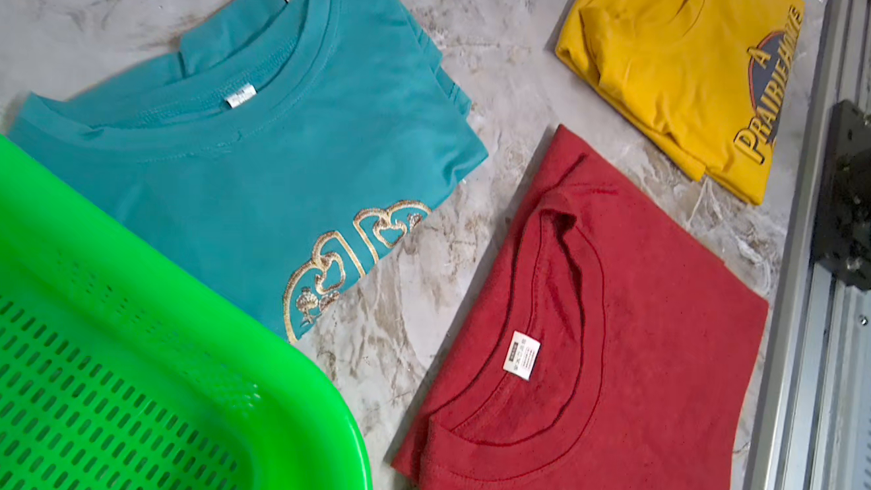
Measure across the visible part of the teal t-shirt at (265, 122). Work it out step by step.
Physical span: about 17.9 cm
Edges: (183, 35), (388, 253)
Span in the image = sqrt((388 - 183)^2 + (253 - 35)^2) = 299 px
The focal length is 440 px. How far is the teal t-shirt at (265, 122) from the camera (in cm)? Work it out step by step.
Depth = focal length * physical span / span in the image = 440 * 17.9 / 299 = 26.3 cm
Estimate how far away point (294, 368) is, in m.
0.167
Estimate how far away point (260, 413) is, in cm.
19.9
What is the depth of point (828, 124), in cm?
46.5
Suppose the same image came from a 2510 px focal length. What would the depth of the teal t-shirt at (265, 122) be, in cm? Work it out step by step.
Depth = focal length * physical span / span in the image = 2510 * 17.9 / 299 = 150.3 cm
